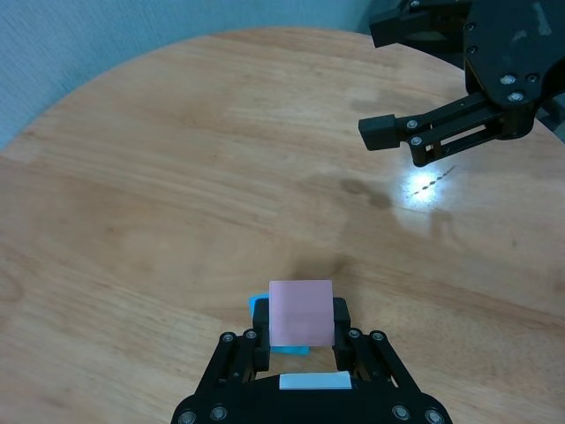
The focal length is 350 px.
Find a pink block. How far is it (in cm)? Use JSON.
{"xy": [301, 305], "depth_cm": 16.3}
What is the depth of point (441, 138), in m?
0.159
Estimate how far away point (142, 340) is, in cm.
26.0
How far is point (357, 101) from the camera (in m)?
0.326
